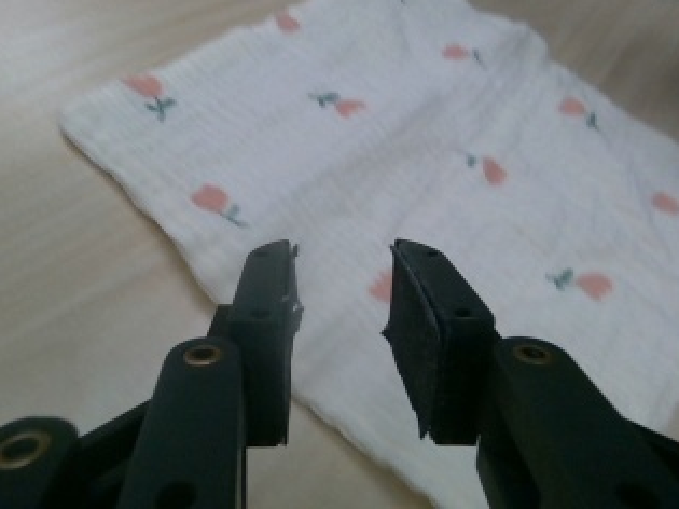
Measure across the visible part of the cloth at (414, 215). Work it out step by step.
Actual size ≈ 27.0 cm
Edges: (199, 50), (671, 412)
Size in the image = √((671 − 199)² + (412 − 50)²) = 595 px
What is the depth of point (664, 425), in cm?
18.4
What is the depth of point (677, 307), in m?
0.219
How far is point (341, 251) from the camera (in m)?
0.195
